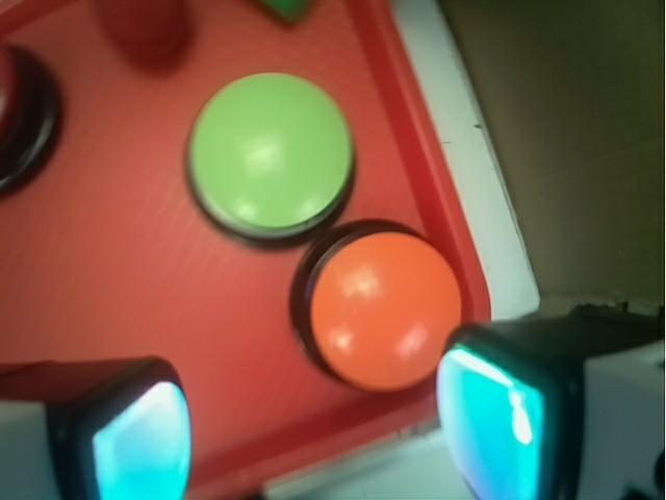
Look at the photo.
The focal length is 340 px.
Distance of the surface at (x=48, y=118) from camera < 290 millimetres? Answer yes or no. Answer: Yes.
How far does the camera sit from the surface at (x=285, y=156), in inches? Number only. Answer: 6.1
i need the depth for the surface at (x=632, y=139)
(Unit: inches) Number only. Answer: 5.3
